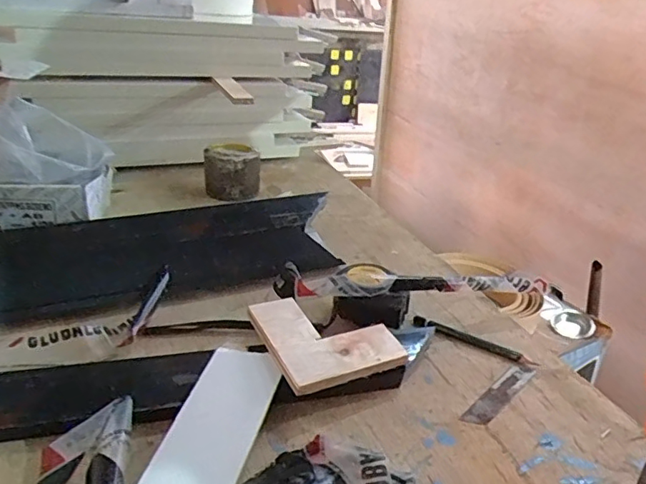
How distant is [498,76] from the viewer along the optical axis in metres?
1.320

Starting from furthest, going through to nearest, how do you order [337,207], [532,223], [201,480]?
[532,223], [337,207], [201,480]

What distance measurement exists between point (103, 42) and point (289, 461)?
0.615 meters

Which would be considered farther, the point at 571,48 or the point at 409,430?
the point at 571,48

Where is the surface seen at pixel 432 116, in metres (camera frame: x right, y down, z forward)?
(0.313, -0.357, 1.539)

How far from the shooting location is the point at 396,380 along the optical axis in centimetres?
39.5

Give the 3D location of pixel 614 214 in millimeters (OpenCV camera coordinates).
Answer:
(615, -58, 1122)

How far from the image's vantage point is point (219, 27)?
777mm

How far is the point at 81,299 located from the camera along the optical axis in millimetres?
464

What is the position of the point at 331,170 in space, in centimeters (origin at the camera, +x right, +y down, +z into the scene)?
(1.4, -11.4, 86.7)

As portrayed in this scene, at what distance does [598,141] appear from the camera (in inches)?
43.92

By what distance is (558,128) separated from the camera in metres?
1.193

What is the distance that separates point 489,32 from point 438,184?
421 mm

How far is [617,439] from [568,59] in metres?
1.005

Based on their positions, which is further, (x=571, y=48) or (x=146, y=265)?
(x=571, y=48)

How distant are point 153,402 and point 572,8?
3.749 feet

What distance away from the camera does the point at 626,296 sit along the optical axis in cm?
108.0

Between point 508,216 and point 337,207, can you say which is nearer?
point 337,207

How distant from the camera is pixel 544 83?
3.978 ft

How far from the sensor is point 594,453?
348 millimetres

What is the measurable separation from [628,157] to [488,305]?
76.1cm

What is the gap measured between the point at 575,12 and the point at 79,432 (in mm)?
1183

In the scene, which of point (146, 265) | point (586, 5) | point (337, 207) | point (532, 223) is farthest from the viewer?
point (532, 223)
